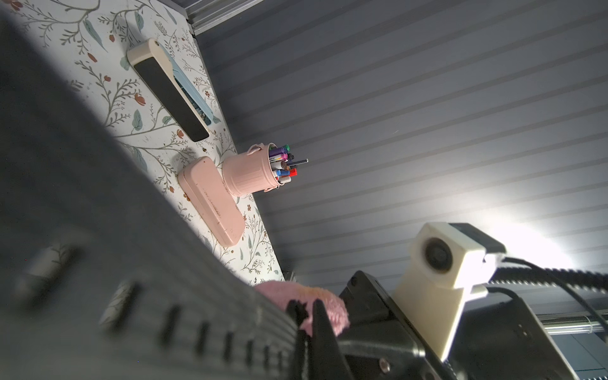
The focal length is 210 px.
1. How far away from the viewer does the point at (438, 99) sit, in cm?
~50.0cm
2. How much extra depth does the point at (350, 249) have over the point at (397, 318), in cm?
~50.3cm
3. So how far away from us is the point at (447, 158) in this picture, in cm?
~53.7cm
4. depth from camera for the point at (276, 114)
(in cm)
~57.1cm
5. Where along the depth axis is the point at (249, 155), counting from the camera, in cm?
~46.0cm
